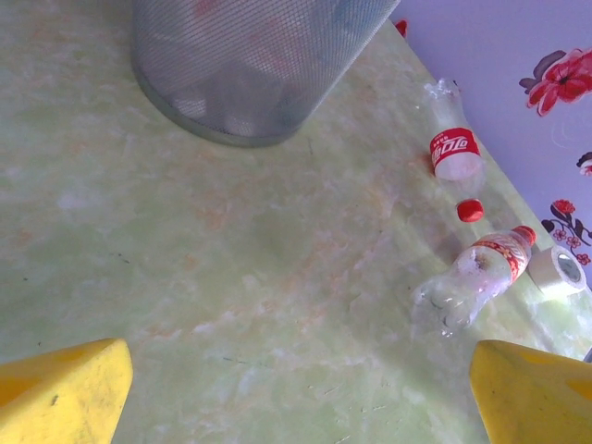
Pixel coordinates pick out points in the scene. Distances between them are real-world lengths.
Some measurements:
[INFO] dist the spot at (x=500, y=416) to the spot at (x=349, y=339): 27.1cm.
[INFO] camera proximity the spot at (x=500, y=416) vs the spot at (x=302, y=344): The spot at (x=500, y=416).
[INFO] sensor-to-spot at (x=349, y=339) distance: 34.5cm.
